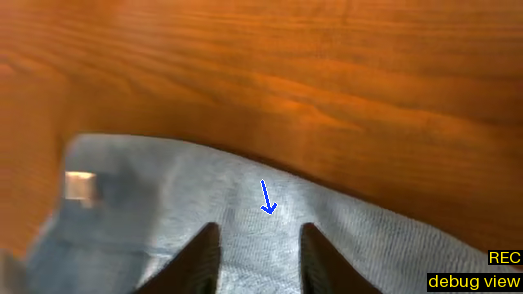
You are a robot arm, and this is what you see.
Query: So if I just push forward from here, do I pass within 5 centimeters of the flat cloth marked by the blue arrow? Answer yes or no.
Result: Yes.
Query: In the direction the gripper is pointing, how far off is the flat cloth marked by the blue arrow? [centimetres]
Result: 6.4 centimeters.
